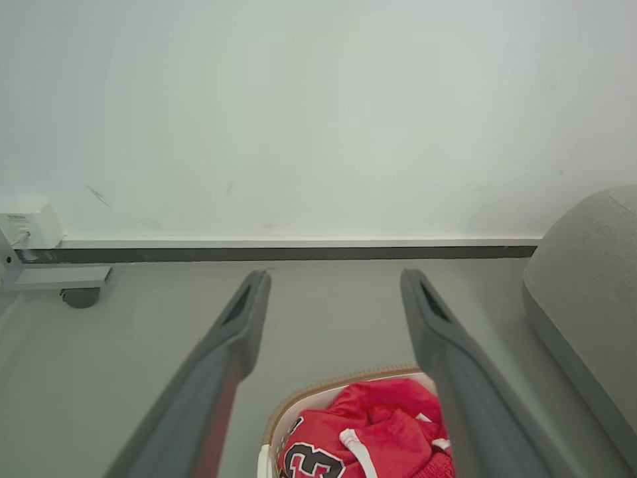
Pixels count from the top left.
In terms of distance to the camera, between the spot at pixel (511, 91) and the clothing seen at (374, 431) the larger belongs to the spot at pixel (511, 91).
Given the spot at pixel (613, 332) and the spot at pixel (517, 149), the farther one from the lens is the spot at pixel (517, 149).
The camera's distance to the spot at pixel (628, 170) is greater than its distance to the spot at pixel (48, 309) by 9.9 cm.
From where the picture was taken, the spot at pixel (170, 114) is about 59.9 cm away.
